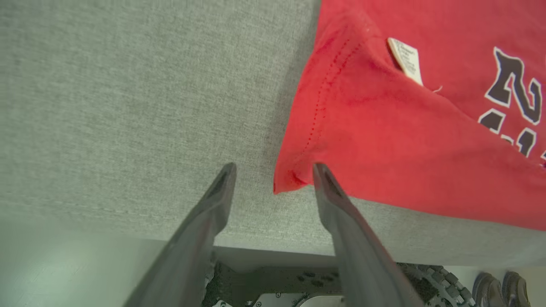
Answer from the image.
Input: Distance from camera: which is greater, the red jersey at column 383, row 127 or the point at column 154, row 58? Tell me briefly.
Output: The red jersey at column 383, row 127 lies farther out.
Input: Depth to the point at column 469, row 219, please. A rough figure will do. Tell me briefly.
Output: Looks like 0.16 m.
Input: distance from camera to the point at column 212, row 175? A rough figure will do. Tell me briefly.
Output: Depth: 0.11 m.
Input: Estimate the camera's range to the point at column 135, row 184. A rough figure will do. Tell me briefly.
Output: 0.11 m from the camera.
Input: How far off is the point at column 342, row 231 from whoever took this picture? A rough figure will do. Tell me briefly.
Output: Approximately 0.07 m.
